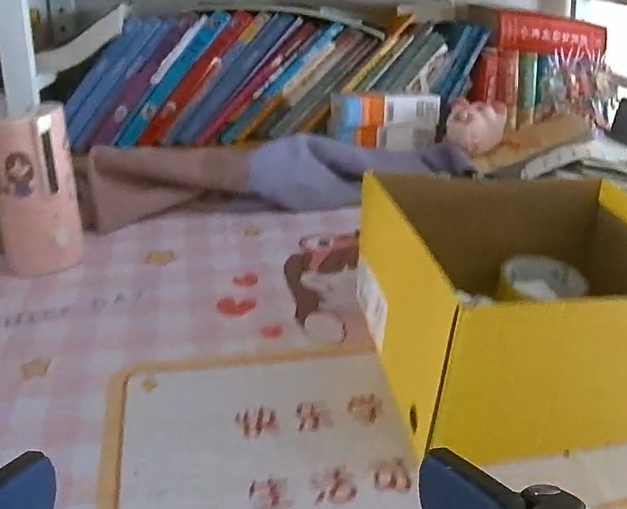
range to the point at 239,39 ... 30.5 in
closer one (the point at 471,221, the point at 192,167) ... the point at 471,221
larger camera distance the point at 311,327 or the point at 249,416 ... the point at 311,327
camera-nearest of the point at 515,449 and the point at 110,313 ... the point at 515,449
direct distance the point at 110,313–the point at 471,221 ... 12.9 in
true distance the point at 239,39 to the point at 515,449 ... 25.3 in
